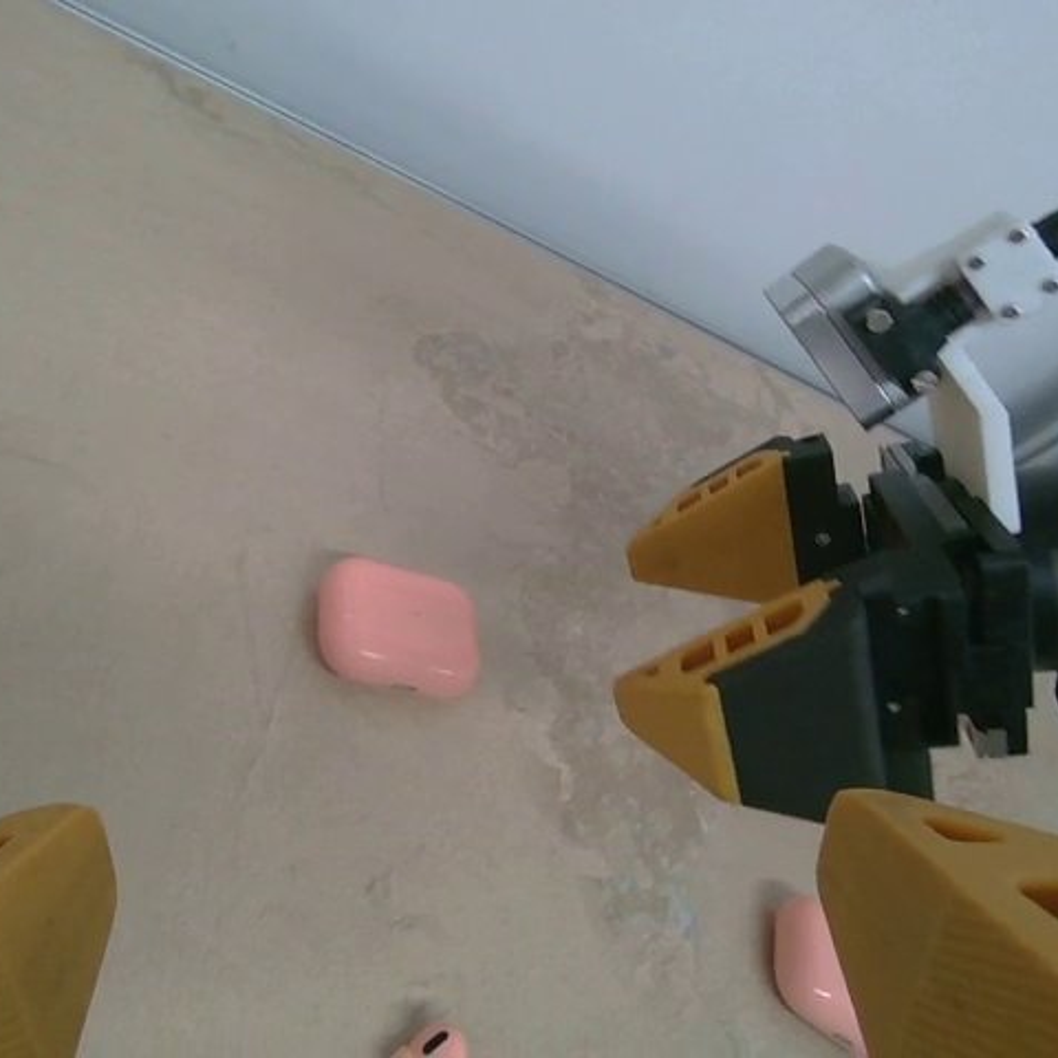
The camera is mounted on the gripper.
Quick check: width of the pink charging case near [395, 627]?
41 millimetres.
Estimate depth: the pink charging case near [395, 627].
287 millimetres.
